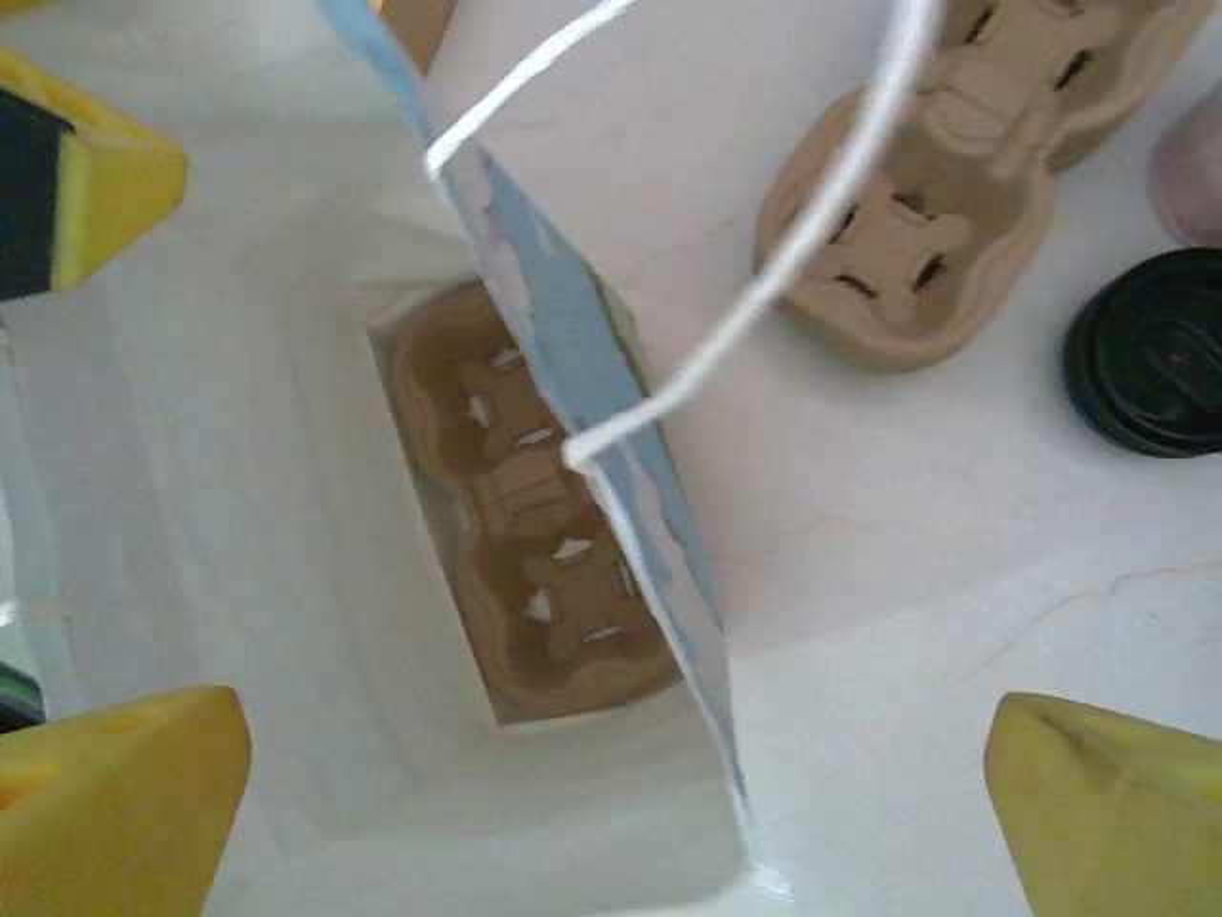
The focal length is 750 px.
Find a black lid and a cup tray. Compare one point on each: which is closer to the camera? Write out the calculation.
Black lid: pixel (1152, 354), depth ≈ 33.9 cm
Cup tray: pixel (480, 516), depth ≈ 37.8 cm
Comparison: 33.9 < 37.8
Closer: black lid
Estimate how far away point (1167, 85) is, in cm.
37.2
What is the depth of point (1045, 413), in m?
0.37
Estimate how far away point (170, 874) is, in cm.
8.0
